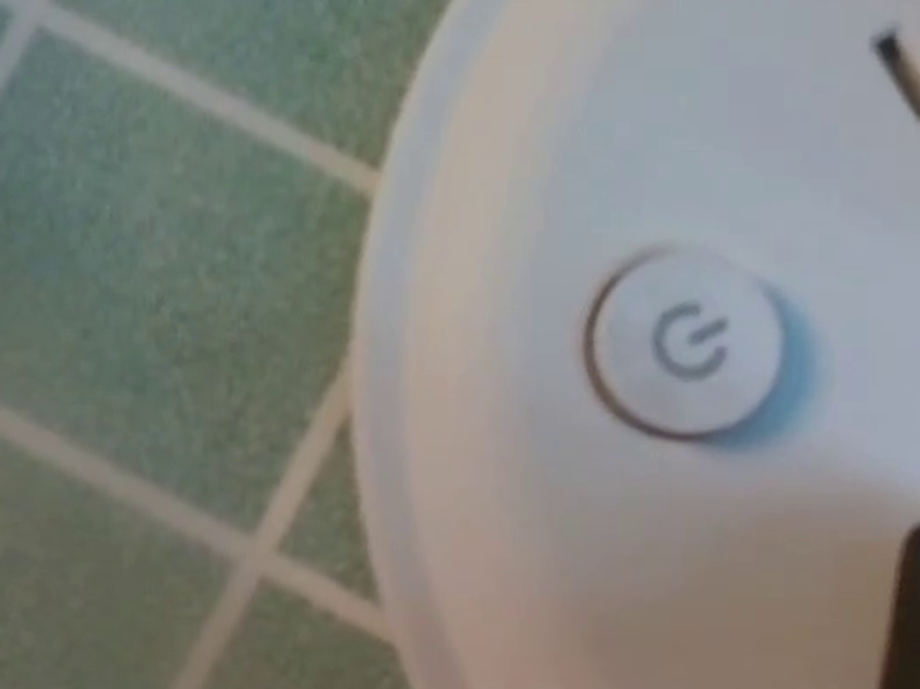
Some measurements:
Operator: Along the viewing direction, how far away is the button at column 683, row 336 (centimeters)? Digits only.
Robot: 13.1
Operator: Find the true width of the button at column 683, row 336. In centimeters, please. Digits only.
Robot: 1.5
